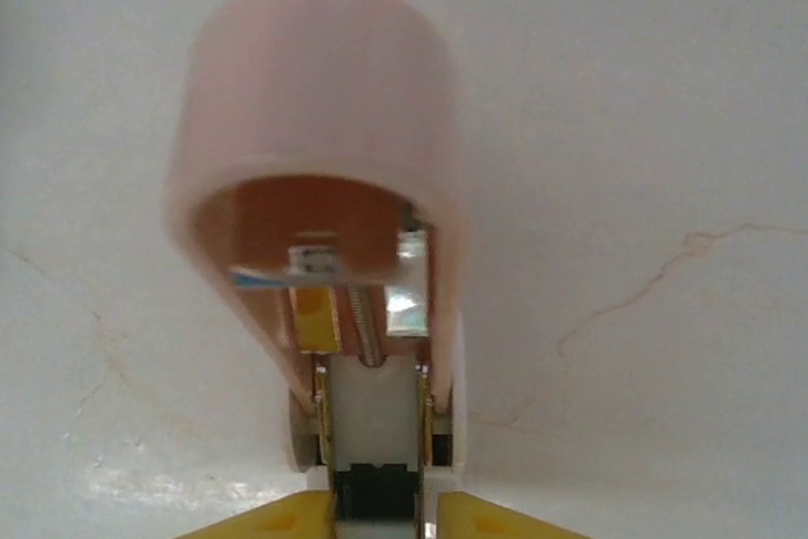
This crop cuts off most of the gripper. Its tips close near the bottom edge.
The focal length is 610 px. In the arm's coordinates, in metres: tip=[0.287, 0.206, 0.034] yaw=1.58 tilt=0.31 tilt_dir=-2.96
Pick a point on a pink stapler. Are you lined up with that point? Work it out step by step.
Pink stapler: pixel (312, 122)
Going straight down, the gripper lands at: (386, 521)
Error right in the image: about -0.004 m
Error up in the image: about 0.054 m
Image right, in the arm's axes = (cos(yaw), sin(yaw)) = (cos(1.58), sin(1.58)) = (-0.009, 1.000)
Image up, in the arm's axes = (-sin(yaw), cos(yaw)) = (-1.000, -0.009)
Move = error right * image right + error up * image up = -0.004 * (-0.009, 1.000) + 0.054 * (-1.000, -0.009) = (-0.054, -0.004) m
Goal = tip + move = (0.287, 0.206) + (-0.054, -0.004) = (0.233, 0.202) m
Distance to move = sqrt((-0.054)^2 + (-0.004)^2) = 0.054 m
Lined up (within 0.02 m)? 0.054 >= 0.02, so no
